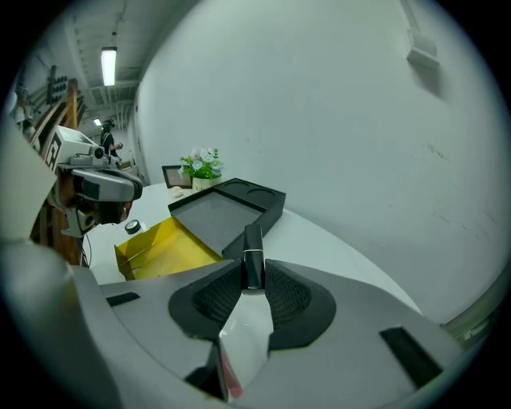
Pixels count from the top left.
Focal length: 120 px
Query: How far does the slim black makeup tube at (x=252, y=254) lie from the point of view of this shot?
Result: Approx. 0.120m.
Query: What gripper opening do I need for the slim black makeup tube at (x=252, y=254)?
Result: Approx. 0.021m.
Query: Camera distance of the yellow box at (x=163, y=243)?
Result: Approx. 0.246m.
